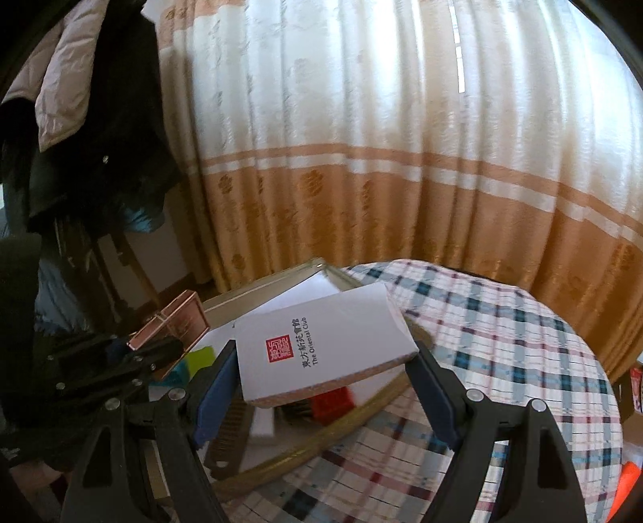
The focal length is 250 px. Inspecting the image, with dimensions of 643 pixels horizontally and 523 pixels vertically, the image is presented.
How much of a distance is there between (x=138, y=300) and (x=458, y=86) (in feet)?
5.241

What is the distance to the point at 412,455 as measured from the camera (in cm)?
16.5

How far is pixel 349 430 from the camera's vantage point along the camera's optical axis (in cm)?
17.7

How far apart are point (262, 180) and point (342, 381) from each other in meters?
0.757

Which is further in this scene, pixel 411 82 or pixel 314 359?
pixel 411 82

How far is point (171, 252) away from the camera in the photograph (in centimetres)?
121.3

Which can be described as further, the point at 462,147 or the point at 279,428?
the point at 462,147

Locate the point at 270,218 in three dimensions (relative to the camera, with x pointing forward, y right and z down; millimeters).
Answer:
(803, -182, -199)

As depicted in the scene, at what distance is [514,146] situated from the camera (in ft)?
1.086

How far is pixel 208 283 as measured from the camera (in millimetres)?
1334

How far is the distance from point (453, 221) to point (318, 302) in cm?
50.7

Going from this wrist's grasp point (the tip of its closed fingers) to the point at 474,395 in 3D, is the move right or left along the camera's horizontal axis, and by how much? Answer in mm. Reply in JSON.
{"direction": "right", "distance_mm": 51}

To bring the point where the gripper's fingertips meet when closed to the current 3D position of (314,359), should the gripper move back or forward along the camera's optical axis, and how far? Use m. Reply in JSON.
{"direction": "back", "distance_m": 0.032}

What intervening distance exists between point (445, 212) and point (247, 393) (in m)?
0.549

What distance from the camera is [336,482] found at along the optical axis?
0.152m

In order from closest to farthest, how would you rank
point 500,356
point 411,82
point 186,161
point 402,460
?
1. point 402,460
2. point 500,356
3. point 411,82
4. point 186,161

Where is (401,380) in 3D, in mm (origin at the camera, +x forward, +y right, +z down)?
(189, 66, 88)

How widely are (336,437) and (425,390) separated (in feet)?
0.399

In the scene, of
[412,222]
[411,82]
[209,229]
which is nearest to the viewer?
[411,82]

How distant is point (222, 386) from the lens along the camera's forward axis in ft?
0.274

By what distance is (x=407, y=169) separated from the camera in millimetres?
500

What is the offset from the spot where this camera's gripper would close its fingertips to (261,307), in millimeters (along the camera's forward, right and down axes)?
(183, -83, 2)

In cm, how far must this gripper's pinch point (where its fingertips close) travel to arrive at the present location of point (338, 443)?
12.4

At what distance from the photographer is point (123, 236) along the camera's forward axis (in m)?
0.641

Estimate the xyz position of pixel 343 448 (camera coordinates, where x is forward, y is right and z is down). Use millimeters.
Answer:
(179, 17, 150)

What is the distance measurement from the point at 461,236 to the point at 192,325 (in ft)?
1.791
